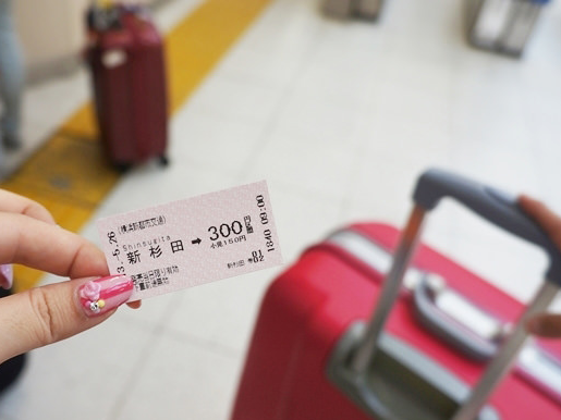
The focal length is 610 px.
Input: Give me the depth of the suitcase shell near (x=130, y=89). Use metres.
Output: 1.77 m
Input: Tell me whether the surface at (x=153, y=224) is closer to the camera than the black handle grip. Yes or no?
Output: Yes
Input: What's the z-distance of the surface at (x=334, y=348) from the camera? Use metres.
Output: 0.77 m
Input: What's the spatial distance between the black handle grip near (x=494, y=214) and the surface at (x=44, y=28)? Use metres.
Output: 2.27 m
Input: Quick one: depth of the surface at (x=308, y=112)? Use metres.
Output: 2.49 m
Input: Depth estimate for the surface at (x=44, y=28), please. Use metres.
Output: 2.46 m
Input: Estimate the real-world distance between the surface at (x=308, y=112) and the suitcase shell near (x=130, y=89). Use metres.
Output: 0.94 m
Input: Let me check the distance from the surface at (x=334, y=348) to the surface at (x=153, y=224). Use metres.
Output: 0.38 m
